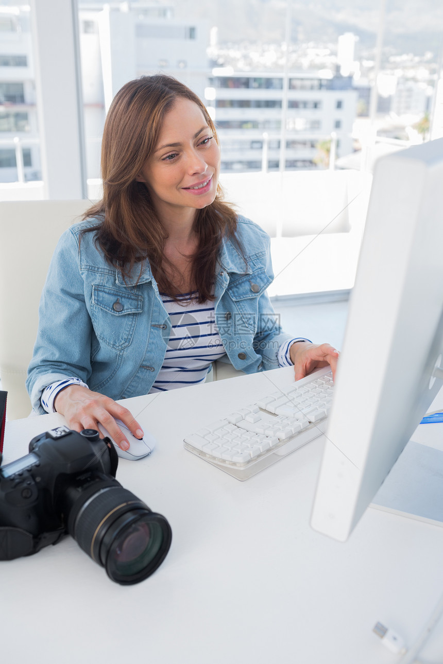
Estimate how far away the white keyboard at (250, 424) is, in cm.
76.2
